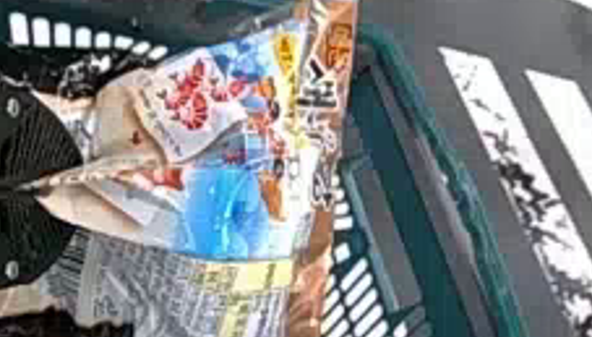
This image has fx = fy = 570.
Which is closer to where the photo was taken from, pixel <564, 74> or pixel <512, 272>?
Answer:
pixel <512, 272>
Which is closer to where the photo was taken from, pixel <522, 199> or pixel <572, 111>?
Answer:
pixel <522, 199>
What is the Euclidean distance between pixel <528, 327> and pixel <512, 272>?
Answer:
0.19 metres
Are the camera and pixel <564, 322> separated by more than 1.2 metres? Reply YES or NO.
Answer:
YES
